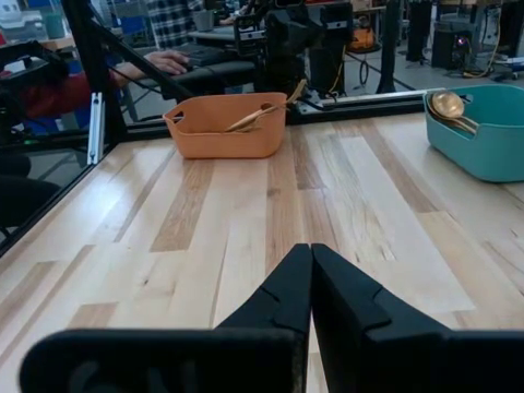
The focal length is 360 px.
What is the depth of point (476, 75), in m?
4.110
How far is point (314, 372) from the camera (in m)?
0.252
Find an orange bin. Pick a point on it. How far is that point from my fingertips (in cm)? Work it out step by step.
Where the fingertips would meet: at (313, 256), depth ≈ 10.9 cm
Orange bin: at (199, 120), depth ≈ 70.3 cm
Ahead = object depth − fingertip depth = 70.3 − 10.9 = 59.4 cm
Right of the fingertips ≈ -16.9 cm
Down from the fingertips ≈ -16.9 cm
Distance = √(ahead² + right² + down²) = √(59.4² + (-16.9)² + (-16.9)²) = 64.0 cm
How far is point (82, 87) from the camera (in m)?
0.806
